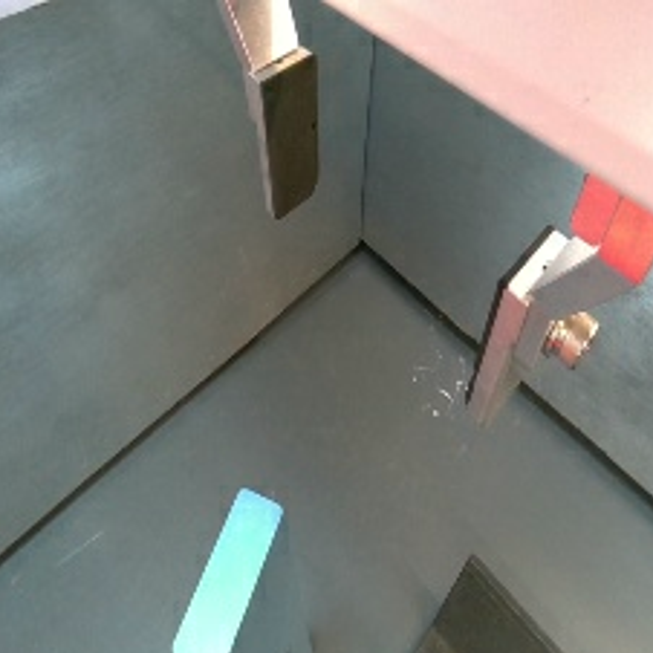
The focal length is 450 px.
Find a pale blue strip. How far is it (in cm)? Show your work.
Location: (229, 582)
Edges: (203, 572), (251, 591)
Span in the image = sqrt((251 - 203)**2 + (591 - 572)**2) = 52 px
Actual span ~ 1.5 cm
Depth = focal length * actual span / span in the image = 450 * 1.5 / 52 = 13.0 cm
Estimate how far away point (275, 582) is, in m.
0.150
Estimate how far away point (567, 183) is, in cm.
32.0
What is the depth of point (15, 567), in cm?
28.4
